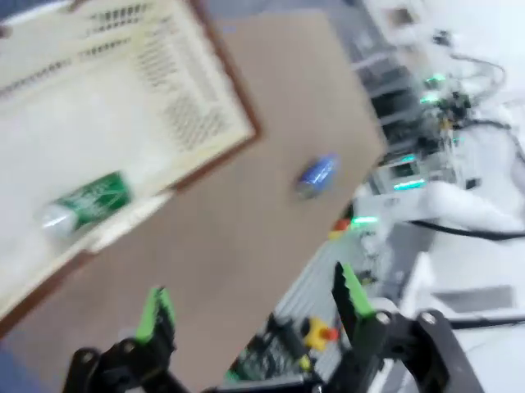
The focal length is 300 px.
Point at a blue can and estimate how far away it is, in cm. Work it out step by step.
Location: (317, 176)
Edge pixels: (310, 166), (328, 187)
Apparent span = √((328 - 310)² + (187 - 166)²) = 28 px
True span ≈ 6.7 cm
Distance = focal length × true span / apparent span = 300 × 6.7 / 28 = 71.8 cm
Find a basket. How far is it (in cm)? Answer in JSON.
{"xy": [116, 85], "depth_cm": 42.9}
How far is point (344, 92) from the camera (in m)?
0.921
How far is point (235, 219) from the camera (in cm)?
56.4
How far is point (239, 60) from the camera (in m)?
0.627
